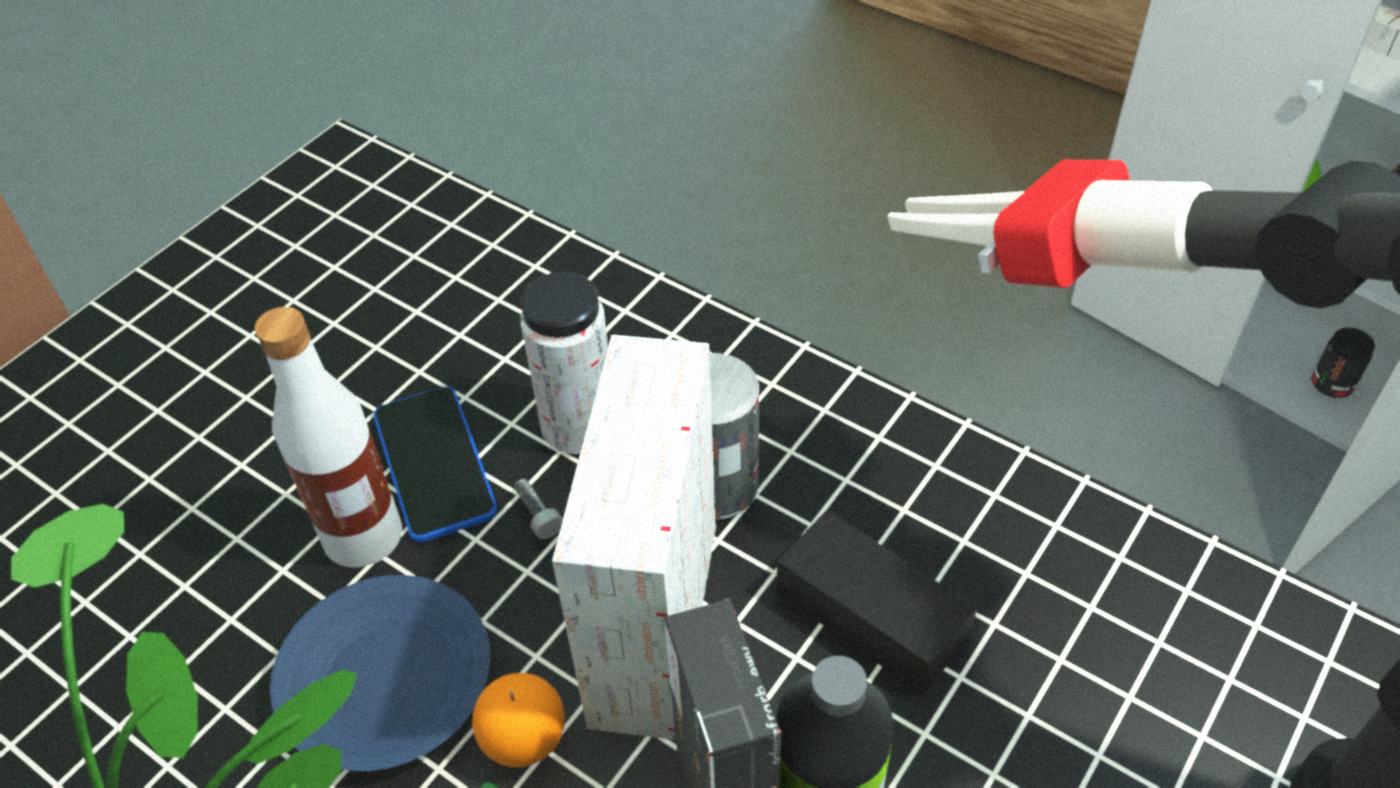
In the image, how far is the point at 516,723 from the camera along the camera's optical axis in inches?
32.74

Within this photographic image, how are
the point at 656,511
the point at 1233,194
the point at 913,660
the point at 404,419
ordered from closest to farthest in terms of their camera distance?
the point at 1233,194 < the point at 656,511 < the point at 913,660 < the point at 404,419

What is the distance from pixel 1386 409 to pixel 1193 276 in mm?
488

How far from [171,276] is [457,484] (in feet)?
1.249

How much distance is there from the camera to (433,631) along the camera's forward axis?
3.049 feet

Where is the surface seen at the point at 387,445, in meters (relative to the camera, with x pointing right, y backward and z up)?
(-0.248, -1.038, -0.041)

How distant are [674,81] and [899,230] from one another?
1.968 metres

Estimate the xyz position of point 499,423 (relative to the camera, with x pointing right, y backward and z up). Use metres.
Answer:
(-0.162, -1.060, -0.024)

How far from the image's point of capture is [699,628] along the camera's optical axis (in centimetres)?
73.1

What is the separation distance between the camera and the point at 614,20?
2.876 meters

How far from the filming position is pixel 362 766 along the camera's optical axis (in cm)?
84.9

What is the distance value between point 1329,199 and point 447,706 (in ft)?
2.035

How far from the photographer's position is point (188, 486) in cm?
102.8

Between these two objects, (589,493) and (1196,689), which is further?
(1196,689)

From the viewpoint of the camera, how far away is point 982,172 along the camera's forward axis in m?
2.511

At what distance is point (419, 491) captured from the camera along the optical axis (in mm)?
1008

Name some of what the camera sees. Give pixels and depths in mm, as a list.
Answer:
- bolt (542, 516): 972 mm
- bottle (327, 447): 870 mm

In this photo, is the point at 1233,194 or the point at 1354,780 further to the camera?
the point at 1354,780
